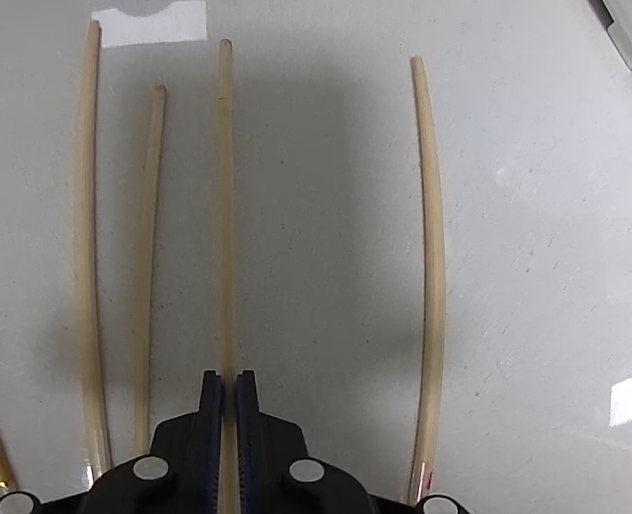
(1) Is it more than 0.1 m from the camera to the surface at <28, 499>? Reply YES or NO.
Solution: NO
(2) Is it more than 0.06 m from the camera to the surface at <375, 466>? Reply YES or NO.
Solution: YES
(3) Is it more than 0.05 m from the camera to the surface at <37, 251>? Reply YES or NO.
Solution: YES
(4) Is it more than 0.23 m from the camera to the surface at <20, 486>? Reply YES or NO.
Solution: NO
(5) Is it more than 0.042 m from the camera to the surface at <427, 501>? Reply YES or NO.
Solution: YES
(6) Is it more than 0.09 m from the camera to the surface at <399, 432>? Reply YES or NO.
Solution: YES
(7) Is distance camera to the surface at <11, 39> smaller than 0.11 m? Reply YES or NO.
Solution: NO
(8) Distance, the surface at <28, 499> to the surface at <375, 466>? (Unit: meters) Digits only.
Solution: 0.117
